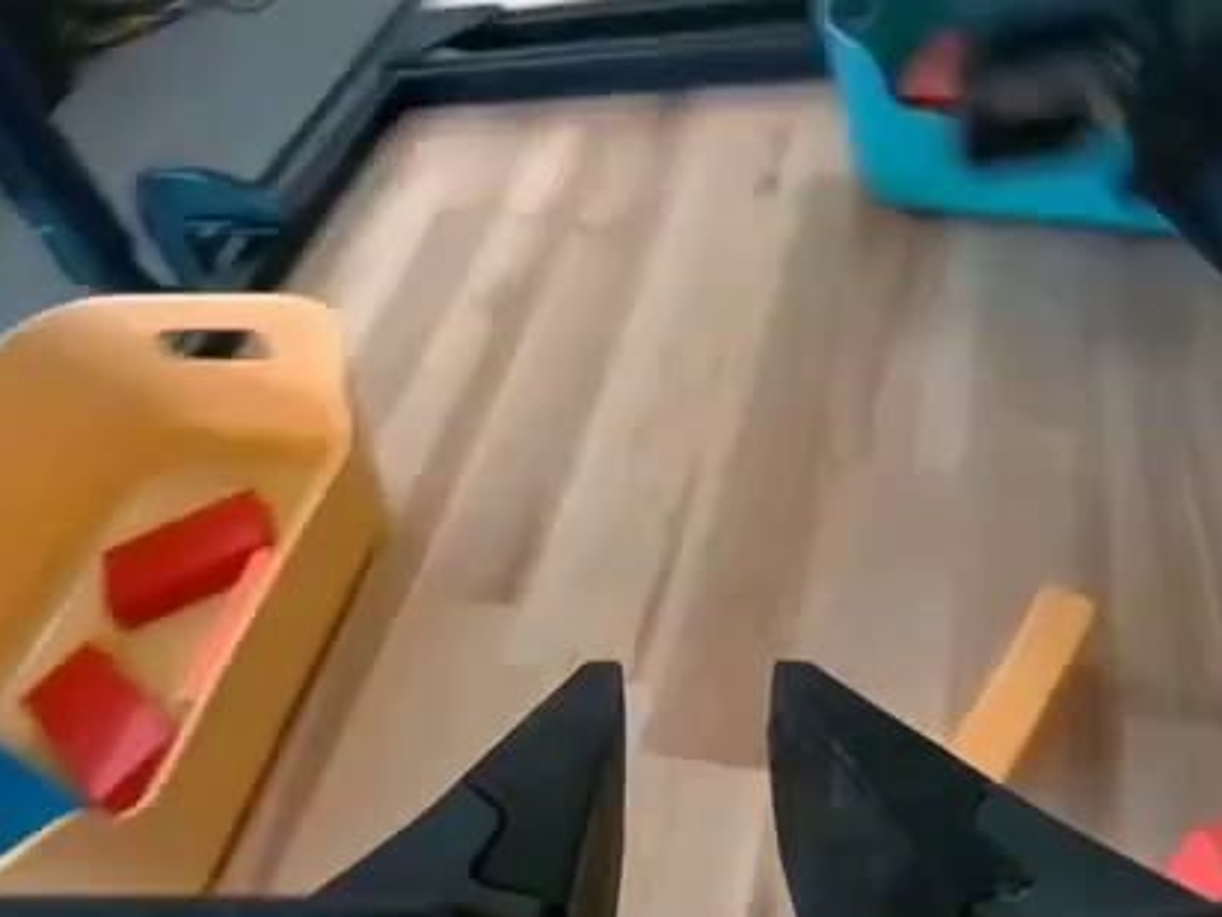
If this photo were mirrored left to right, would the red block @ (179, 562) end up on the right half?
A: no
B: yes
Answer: B
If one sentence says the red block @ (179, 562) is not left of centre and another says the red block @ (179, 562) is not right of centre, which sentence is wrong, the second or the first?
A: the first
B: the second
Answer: A
